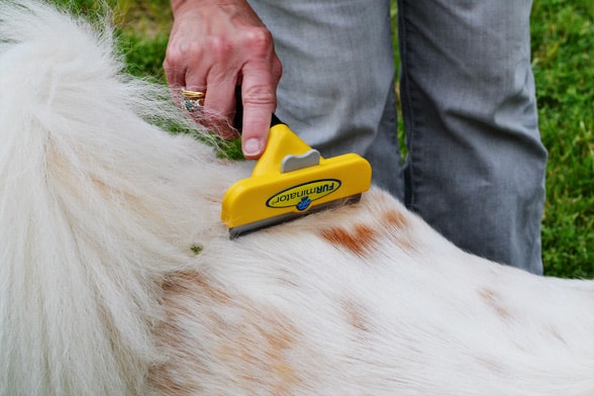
In this image, the depth of the yellow grooming tool is roughly 856 mm.
